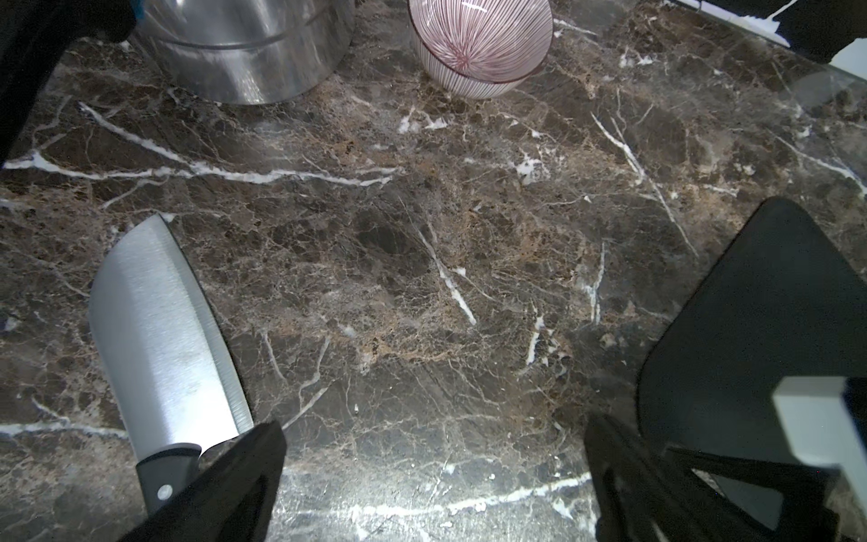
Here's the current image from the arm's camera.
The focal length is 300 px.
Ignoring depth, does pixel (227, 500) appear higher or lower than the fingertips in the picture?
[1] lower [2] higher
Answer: 1
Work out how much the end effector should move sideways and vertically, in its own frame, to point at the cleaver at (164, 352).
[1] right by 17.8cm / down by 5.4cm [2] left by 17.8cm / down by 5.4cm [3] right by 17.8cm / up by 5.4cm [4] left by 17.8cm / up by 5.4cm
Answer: 2
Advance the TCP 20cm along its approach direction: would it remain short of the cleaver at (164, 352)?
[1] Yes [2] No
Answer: 2
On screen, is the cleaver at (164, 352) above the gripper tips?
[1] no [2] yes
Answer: 2
